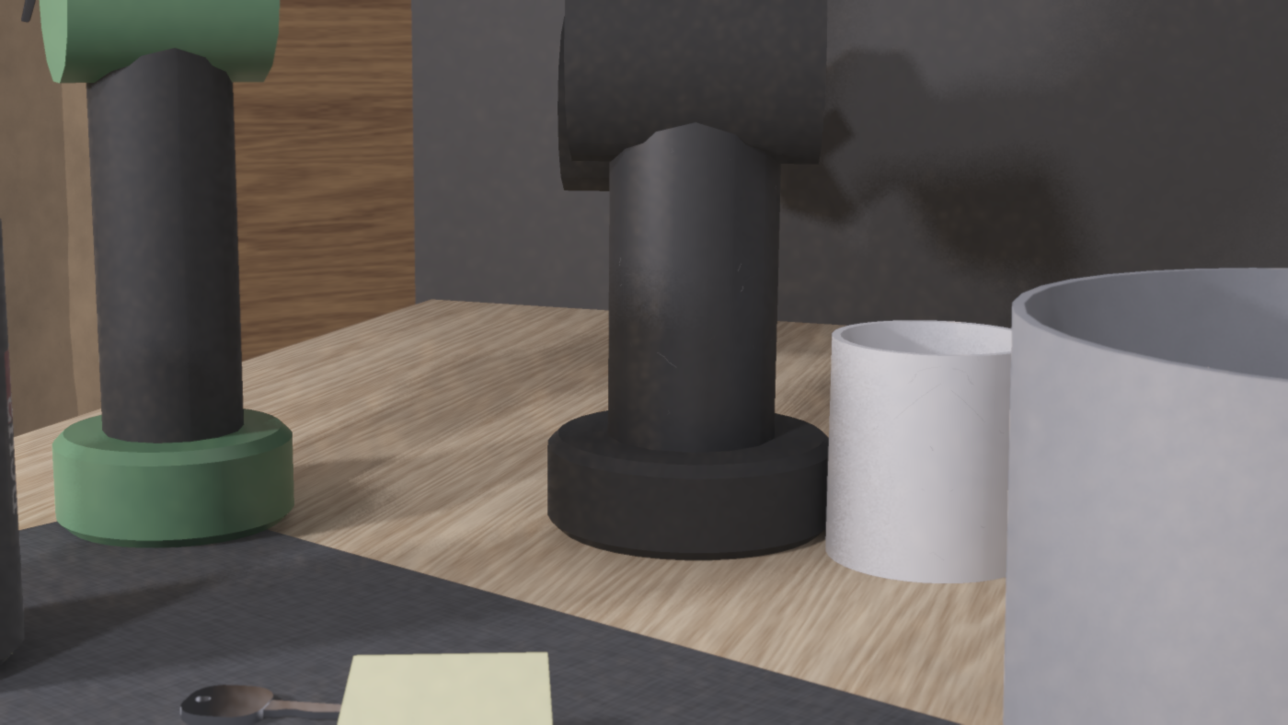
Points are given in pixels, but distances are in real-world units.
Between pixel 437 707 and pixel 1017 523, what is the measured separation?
151mm

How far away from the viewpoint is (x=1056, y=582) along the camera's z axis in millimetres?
424

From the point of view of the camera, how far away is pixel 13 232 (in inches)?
48.77

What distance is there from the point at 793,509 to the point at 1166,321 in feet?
0.54

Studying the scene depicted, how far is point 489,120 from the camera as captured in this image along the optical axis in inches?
46.83

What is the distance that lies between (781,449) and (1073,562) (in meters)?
0.24

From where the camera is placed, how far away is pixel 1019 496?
446mm

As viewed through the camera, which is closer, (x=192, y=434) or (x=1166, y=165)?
(x=192, y=434)

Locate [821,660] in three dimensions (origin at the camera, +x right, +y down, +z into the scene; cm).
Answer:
(5.3, 8.9, 53.7)

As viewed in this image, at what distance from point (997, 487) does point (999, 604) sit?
43 mm

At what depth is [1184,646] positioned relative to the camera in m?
0.39

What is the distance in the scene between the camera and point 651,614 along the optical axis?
1.893 ft

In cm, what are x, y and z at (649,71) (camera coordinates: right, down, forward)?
(0.2, -10.0, 61.4)

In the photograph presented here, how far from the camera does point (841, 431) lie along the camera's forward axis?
0.63 meters

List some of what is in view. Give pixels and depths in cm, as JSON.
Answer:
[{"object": "key", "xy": [247, 707], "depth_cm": 48.2}]

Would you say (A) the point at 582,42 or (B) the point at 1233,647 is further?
(A) the point at 582,42

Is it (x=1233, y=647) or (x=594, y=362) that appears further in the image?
(x=594, y=362)

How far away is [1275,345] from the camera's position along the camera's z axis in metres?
0.54
